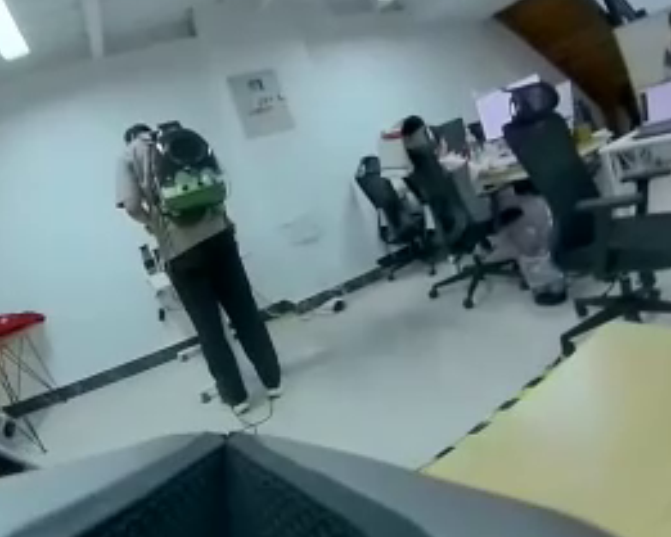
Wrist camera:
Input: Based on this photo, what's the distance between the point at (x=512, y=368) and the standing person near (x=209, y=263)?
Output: The distance separating the point at (x=512, y=368) and the standing person near (x=209, y=263) is roughly 1.5 m.
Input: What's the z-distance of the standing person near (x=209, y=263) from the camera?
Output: The standing person near (x=209, y=263) is at a depth of 1.8 m.
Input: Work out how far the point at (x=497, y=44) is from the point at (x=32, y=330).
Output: The point at (x=497, y=44) and the point at (x=32, y=330) are 6.2 m apart.
